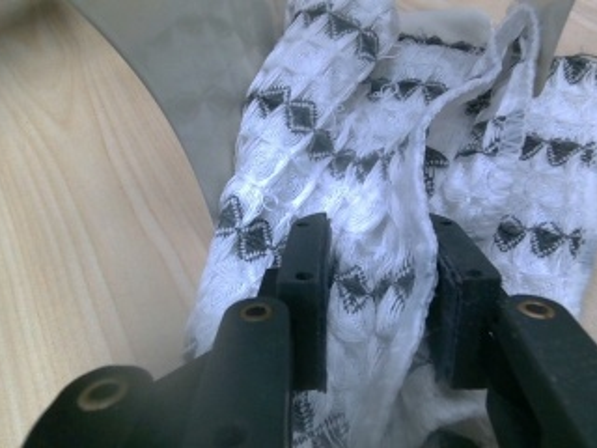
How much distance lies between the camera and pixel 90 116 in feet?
0.601

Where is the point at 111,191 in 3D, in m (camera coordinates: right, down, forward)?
(-0.070, -0.012, 0.160)

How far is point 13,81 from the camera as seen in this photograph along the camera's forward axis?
0.206m

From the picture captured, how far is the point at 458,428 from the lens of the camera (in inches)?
3.14

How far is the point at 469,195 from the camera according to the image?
0.358 ft

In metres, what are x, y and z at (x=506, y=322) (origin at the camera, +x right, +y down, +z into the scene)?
(0.034, 0.016, 0.064)

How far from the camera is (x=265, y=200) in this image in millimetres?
120

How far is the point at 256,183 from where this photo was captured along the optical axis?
0.396ft

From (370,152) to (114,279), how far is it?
9.5cm

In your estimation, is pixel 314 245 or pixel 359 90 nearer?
pixel 314 245

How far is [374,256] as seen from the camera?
10.0cm

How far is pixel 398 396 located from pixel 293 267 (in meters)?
0.036

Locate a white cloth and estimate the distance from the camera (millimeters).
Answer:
[379,215], 112 millimeters

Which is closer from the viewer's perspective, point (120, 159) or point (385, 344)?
point (385, 344)

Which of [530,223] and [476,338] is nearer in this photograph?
[476,338]

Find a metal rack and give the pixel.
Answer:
(193, 112)

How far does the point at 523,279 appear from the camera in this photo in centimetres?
9.1

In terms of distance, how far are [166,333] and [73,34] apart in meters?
0.176

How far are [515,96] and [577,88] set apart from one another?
0.031 m
